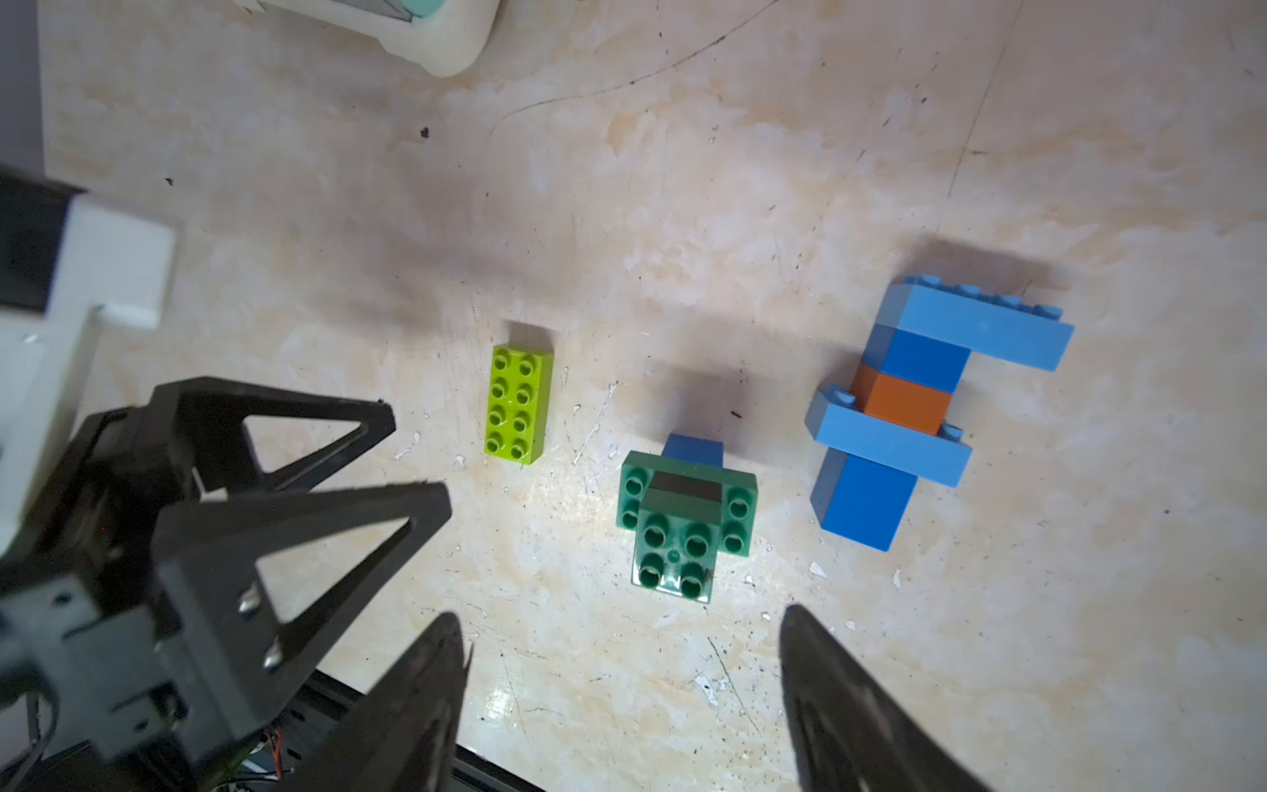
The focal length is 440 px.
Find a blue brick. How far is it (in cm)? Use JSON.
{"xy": [1013, 331], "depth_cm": 18.8}
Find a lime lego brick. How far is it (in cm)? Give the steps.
Location: (521, 369)
Endpoints: (511, 460), (523, 350)
Span in the image = √((523 - 511)² + (460 - 350)²) = 111 px
Physical span ≈ 6.2 cm
Depth = focal length × physical span / span in the image = 440 × 6.2 / 111 = 24.6 cm
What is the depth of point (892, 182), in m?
0.218
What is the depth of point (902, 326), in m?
0.199
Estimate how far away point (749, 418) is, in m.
0.252
